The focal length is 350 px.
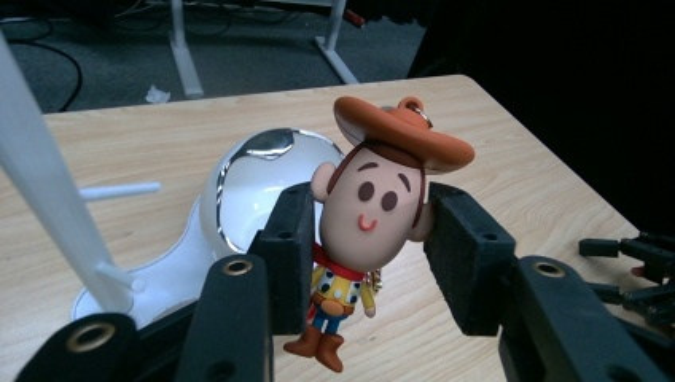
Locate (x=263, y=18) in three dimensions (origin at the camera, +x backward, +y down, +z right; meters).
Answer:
(-1.969, -0.992, -0.426)

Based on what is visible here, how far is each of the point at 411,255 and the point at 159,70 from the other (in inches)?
59.23

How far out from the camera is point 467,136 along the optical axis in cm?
54.9

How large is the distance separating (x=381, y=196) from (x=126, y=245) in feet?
0.97

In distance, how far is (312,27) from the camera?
2049 millimetres

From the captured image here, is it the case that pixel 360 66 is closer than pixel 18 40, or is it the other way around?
pixel 18 40

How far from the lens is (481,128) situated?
57.5cm

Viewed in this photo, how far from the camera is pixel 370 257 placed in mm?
89

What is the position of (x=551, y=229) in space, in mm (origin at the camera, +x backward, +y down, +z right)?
(-459, 52, 286)

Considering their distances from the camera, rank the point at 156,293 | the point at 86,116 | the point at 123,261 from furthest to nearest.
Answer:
the point at 86,116
the point at 123,261
the point at 156,293

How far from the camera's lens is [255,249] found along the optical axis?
0.245 feet

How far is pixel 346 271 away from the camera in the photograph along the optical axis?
0.300ft

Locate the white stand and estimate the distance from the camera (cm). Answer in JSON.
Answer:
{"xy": [231, 209], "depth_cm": 30.9}

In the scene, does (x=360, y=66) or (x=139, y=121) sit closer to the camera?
(x=139, y=121)

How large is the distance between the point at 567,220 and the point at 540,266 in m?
0.50

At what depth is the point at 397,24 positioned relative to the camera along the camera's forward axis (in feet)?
7.95

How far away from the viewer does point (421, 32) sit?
7.985ft

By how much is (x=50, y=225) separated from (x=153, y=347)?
0.514ft
